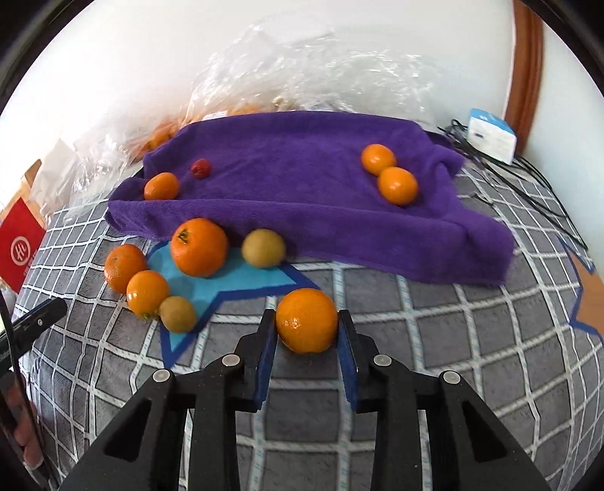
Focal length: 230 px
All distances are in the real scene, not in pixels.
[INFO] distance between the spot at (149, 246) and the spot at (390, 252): 7.8 inches
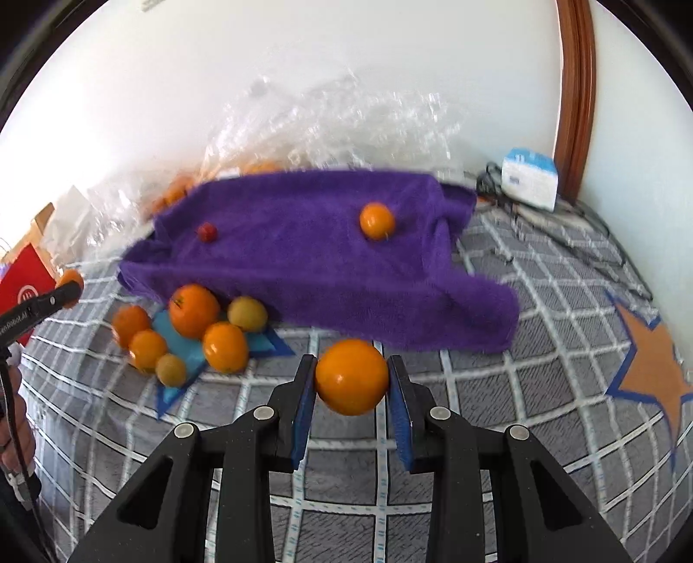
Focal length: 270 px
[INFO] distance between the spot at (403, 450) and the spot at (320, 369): 1.8 inches
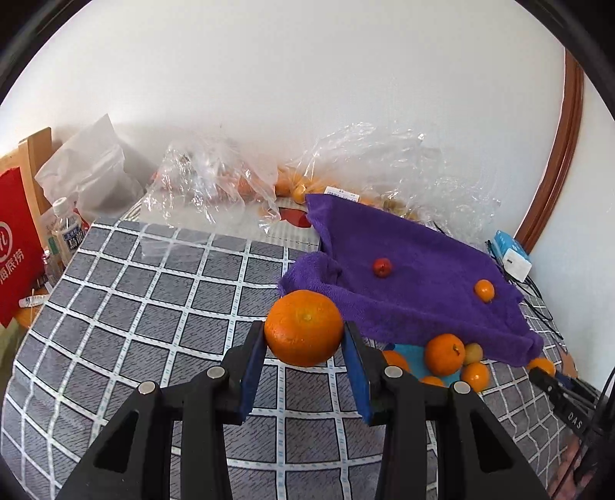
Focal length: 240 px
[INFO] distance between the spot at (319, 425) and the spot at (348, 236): 9.5 inches
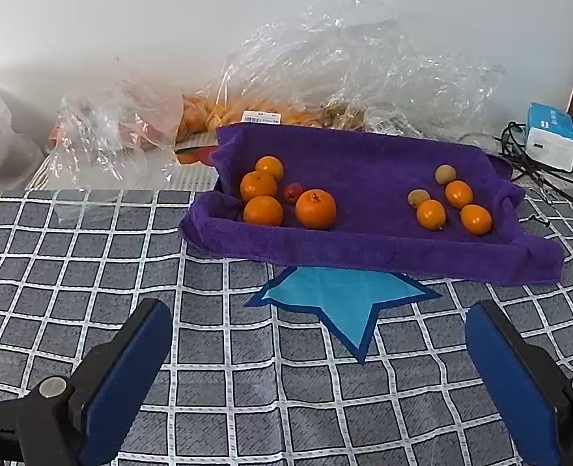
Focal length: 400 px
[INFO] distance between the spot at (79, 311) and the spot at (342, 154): 14.3 inches
